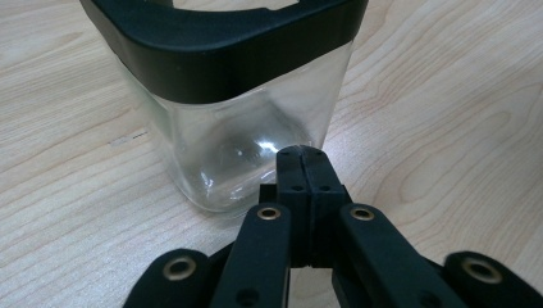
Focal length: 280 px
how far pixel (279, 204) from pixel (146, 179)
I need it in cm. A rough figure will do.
8

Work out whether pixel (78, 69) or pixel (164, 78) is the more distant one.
pixel (78, 69)

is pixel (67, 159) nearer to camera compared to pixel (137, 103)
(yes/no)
Yes.

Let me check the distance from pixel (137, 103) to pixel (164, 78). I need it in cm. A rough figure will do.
11

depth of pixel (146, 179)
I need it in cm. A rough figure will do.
13

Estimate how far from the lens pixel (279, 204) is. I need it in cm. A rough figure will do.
8

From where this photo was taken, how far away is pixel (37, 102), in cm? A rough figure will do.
16

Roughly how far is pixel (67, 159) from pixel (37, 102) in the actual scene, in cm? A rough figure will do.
5

